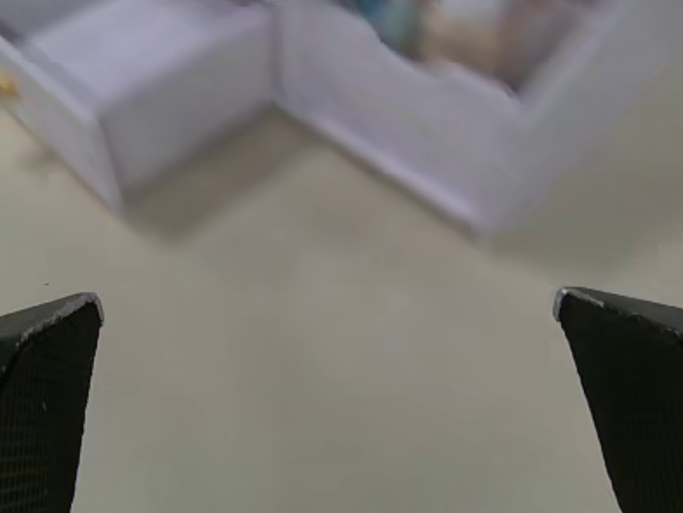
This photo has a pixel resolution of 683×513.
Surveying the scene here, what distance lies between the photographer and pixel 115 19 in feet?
1.17

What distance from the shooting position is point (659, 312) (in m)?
0.09

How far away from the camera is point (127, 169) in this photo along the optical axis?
0.889 ft

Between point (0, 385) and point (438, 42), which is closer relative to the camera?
point (0, 385)

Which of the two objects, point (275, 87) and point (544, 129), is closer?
point (544, 129)

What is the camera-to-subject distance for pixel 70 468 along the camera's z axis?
0.273ft

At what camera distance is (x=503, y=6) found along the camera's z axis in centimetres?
24.0

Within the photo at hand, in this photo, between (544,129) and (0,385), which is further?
(544,129)

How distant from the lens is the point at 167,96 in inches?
10.43

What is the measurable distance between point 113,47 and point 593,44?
23.3 centimetres

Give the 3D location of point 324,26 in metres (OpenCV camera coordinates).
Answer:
(-0.008, -0.094, 0.280)

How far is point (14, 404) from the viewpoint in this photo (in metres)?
0.07

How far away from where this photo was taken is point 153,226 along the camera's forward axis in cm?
29.0

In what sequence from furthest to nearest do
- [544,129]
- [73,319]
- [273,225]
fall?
[273,225]
[544,129]
[73,319]

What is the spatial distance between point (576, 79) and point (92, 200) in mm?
202

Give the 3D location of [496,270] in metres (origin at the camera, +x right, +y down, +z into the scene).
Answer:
(0.061, 0.006, 0.283)

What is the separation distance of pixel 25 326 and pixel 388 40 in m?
0.23

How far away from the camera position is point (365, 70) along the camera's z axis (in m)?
0.28

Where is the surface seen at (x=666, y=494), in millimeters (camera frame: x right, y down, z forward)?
(36, 27, 79)

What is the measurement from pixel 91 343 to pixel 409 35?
0.21 meters

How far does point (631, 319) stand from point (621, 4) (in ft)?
0.57

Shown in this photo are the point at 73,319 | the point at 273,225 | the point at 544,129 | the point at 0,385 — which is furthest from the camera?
the point at 273,225

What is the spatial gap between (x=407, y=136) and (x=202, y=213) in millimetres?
94
